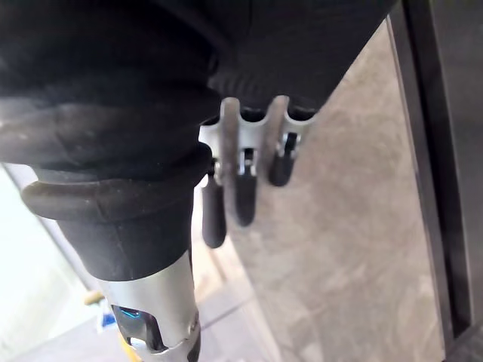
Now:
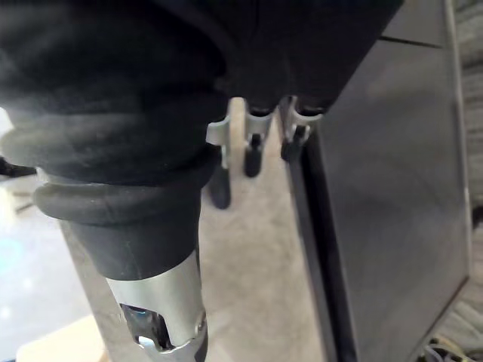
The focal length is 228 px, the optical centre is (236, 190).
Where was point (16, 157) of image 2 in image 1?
on the gripper
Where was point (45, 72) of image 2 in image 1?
on the gripper
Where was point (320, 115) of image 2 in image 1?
on the gripper
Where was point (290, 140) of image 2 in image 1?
on the gripper
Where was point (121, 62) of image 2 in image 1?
on the gripper
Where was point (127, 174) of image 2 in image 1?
on the gripper
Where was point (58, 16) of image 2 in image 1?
on the gripper
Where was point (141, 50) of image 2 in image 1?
on the gripper
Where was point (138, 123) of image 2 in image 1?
on the gripper
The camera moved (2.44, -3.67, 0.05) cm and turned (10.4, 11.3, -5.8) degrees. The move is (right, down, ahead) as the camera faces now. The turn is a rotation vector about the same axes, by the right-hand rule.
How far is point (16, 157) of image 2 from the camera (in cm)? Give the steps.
Same point in image 1: it moves with the camera, so can't triangulate
Depth by eye ≈ 4.9 cm
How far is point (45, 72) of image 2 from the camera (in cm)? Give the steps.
Same point in image 1: it moves with the camera, so can't triangulate
Depth by eye ≈ 3.3 cm
